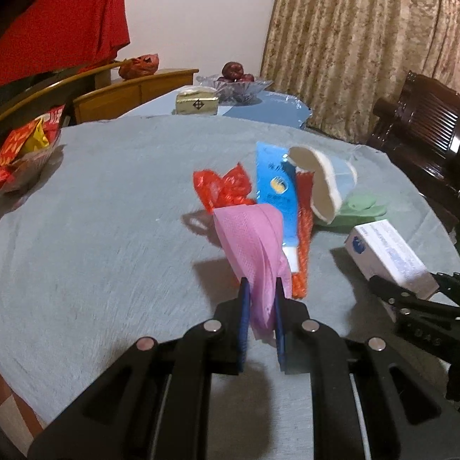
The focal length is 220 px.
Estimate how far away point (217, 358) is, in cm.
6.2
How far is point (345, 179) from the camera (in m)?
0.209
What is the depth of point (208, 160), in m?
0.343
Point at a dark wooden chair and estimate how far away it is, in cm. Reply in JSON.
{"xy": [432, 131], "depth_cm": 118.2}
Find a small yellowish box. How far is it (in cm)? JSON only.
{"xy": [197, 103], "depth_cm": 48.7}
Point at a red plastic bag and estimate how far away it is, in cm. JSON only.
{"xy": [224, 188], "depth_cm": 19.6}
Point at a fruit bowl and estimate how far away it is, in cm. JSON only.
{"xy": [240, 86], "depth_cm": 56.6}
